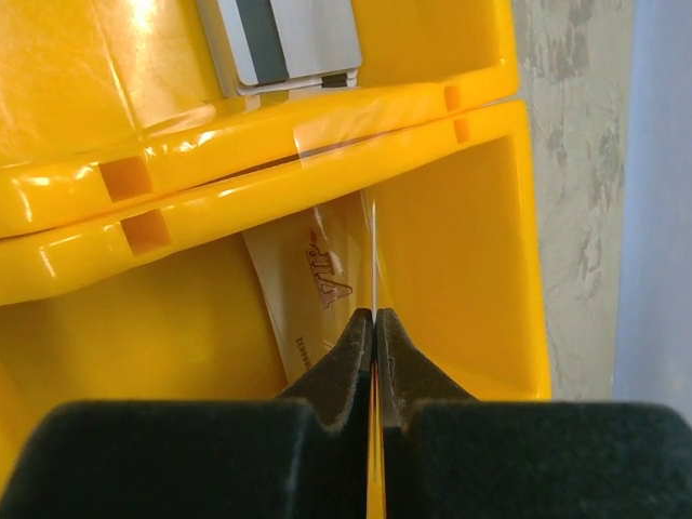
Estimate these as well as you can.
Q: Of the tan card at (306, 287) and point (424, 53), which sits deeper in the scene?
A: The tan card at (306, 287)
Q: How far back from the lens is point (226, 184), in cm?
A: 9.3 centimetres
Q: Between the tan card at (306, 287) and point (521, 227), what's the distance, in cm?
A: 8.4 centimetres
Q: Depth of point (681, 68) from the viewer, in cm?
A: 36.7 centimetres
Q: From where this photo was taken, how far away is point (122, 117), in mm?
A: 149 millimetres
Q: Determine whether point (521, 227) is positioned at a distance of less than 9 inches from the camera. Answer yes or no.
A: Yes
